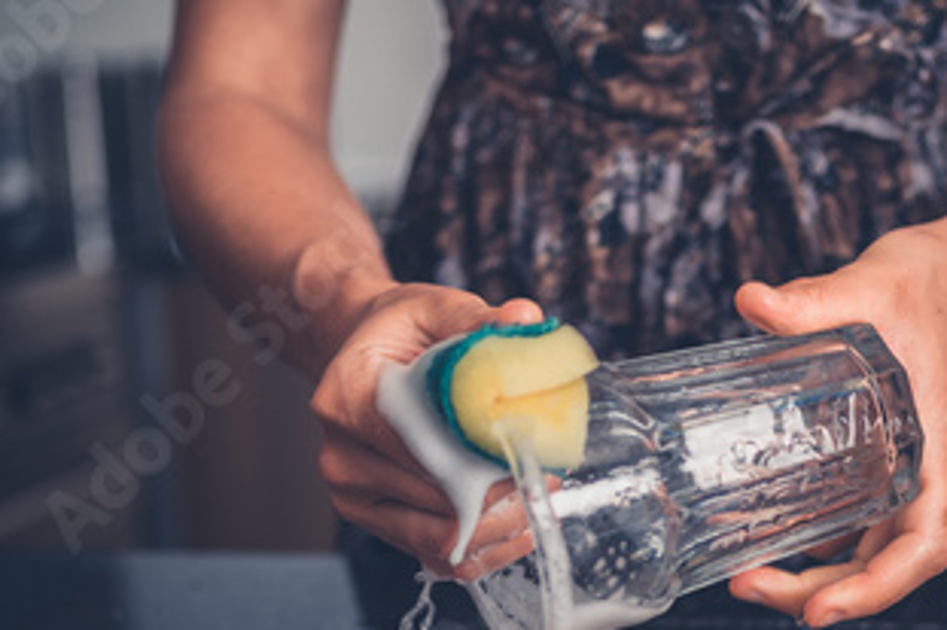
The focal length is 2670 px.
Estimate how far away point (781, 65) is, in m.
1.08
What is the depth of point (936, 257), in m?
0.89
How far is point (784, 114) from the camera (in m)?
1.10
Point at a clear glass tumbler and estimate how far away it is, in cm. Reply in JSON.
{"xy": [707, 479], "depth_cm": 81.0}
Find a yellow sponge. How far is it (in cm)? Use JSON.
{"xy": [519, 391], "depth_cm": 71.3}
